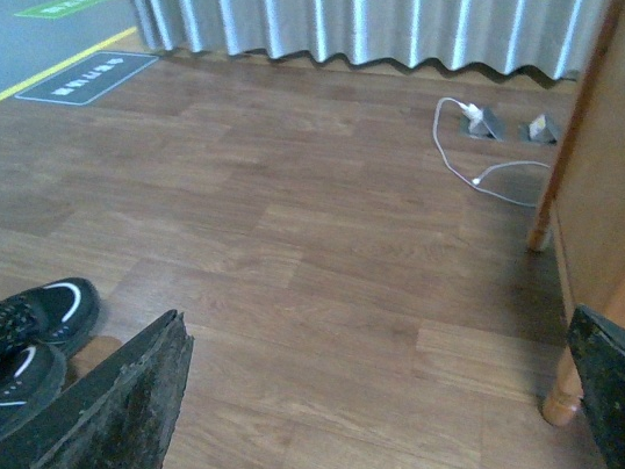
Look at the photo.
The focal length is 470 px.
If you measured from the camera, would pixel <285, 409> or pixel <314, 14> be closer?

pixel <285, 409>

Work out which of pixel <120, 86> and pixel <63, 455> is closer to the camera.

pixel <63, 455>

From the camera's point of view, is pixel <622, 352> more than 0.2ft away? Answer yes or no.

yes

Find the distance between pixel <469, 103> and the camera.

4.7ft

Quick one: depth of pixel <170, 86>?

5.5ft

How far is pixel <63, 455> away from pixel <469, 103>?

5.1ft

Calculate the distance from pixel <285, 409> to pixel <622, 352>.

2.1ft

